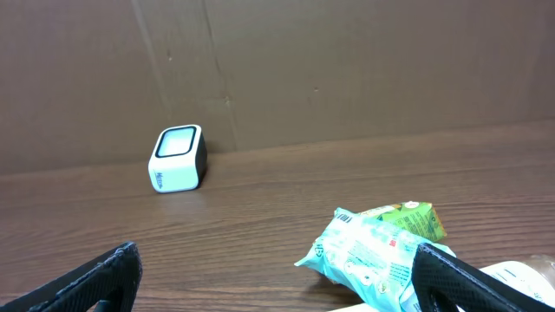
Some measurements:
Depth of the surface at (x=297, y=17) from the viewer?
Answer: Roughly 53.3 centimeters.
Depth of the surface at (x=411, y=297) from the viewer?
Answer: Roughly 20.9 centimeters.
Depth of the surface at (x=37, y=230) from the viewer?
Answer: Roughly 48.2 centimeters.
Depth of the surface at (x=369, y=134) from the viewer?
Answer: Roughly 61.7 centimeters.
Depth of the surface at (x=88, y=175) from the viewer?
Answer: Roughly 66.8 centimeters.
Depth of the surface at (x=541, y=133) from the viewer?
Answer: Roughly 51.5 centimeters.
